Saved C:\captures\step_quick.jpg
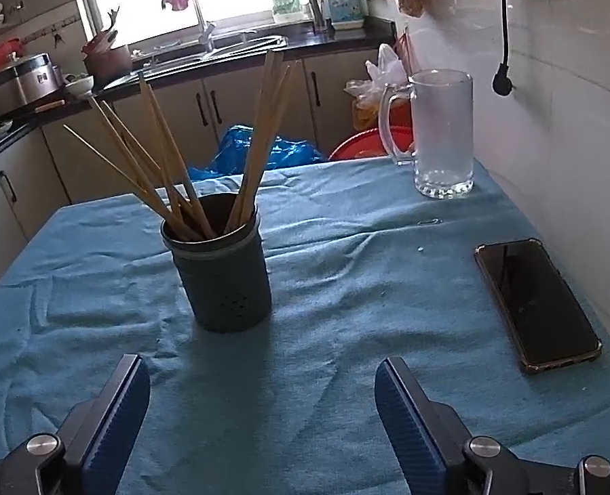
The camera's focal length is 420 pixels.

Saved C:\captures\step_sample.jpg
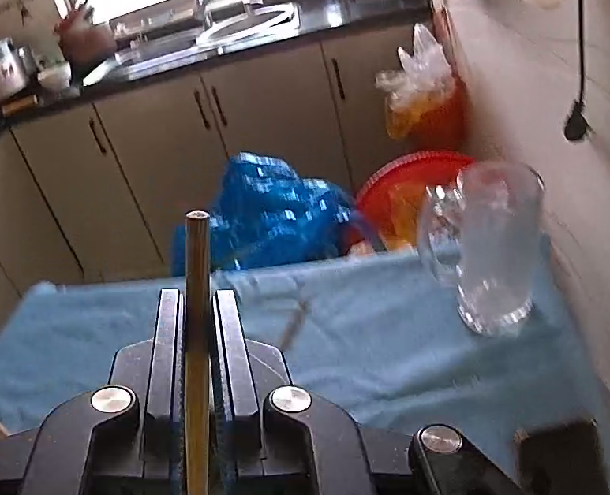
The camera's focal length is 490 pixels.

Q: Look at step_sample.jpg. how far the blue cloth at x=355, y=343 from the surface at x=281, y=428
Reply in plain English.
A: Just about 42.6 cm.
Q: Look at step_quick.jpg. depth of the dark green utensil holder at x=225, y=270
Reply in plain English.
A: I'd say 32.7 cm.
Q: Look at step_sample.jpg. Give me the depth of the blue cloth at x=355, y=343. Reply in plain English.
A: It's 50.0 cm away.
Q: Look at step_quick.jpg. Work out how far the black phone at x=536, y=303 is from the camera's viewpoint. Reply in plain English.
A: Close to 33.1 cm.
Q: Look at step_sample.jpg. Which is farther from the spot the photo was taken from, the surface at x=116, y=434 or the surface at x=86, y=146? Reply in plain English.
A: That's the surface at x=86, y=146.
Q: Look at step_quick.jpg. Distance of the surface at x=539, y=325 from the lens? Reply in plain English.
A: About 31.0 cm.
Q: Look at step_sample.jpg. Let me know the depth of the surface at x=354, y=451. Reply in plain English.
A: Somewhere near 7.4 cm.
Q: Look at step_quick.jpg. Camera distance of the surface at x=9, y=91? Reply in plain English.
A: It's about 129.2 cm away.
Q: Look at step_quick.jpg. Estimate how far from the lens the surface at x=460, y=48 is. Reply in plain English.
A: The camera is 82.2 cm from the surface at x=460, y=48.
